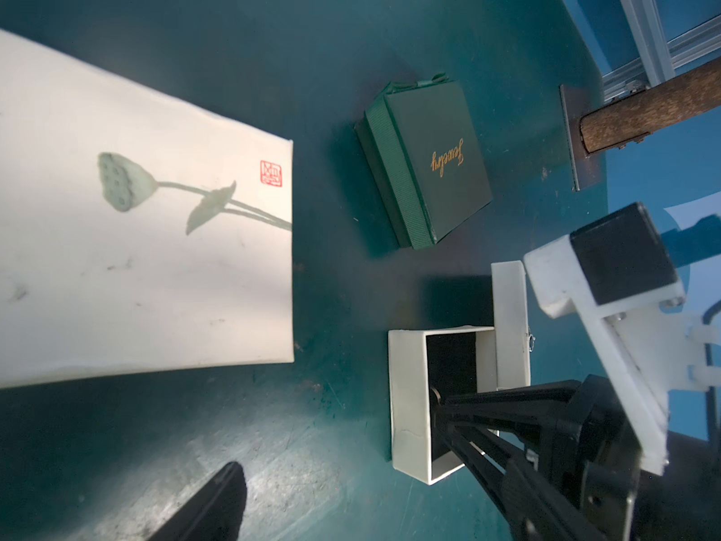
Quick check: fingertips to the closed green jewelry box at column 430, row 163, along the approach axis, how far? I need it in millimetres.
~136mm
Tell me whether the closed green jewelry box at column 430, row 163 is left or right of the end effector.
right
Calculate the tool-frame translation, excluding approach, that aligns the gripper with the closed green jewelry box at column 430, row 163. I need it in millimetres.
right 34mm and up 67mm
